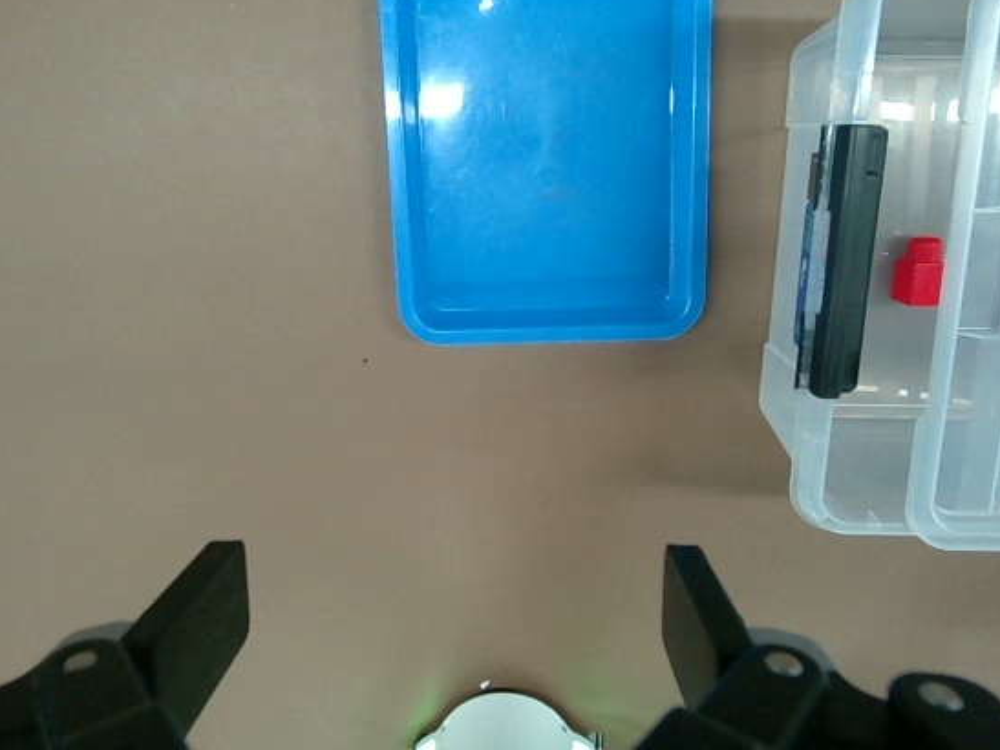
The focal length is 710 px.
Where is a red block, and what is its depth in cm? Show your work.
Location: (916, 269)
Endpoints: (914, 306), (921, 237)
Apparent size = sqrt((921 - 914)^2 + (306 - 237)^2) = 69 px
True size: about 5.9 cm
Depth = focal length * true size / apparent size = 710 * 5.9 / 69 = 60.7 cm
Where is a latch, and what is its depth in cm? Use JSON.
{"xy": [841, 257], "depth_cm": 45.4}
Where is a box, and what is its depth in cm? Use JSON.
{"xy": [823, 439], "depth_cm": 48.7}
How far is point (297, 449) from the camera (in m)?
0.684
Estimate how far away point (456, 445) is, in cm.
67.8
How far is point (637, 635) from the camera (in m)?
0.719
